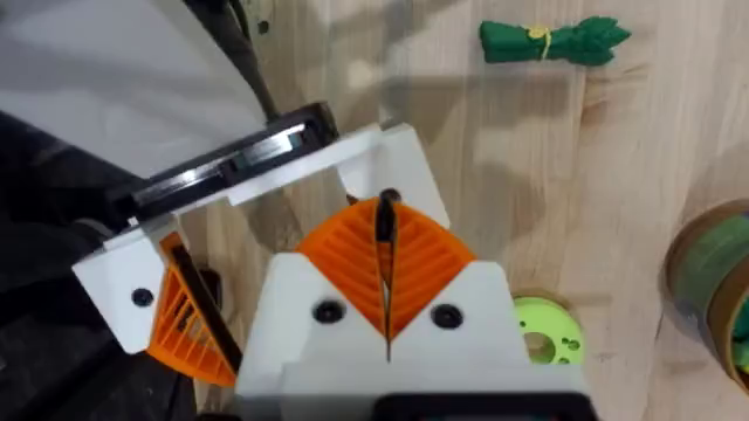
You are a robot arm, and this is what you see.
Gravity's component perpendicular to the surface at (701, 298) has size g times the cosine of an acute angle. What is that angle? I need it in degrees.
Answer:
82 degrees
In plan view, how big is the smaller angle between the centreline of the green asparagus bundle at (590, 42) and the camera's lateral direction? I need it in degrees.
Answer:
0 degrees
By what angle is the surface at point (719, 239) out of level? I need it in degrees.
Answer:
85 degrees
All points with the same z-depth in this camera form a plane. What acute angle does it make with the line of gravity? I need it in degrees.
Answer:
73 degrees
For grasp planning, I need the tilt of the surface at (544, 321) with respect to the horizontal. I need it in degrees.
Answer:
6 degrees
